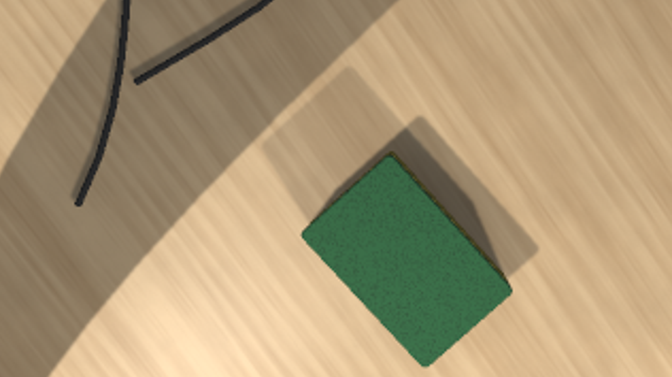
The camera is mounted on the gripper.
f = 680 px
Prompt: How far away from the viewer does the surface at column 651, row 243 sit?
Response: 0.41 m

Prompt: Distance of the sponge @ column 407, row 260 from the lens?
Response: 0.40 m

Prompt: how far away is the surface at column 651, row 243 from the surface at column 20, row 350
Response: 0.41 m

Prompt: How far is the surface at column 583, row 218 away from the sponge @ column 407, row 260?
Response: 0.12 m

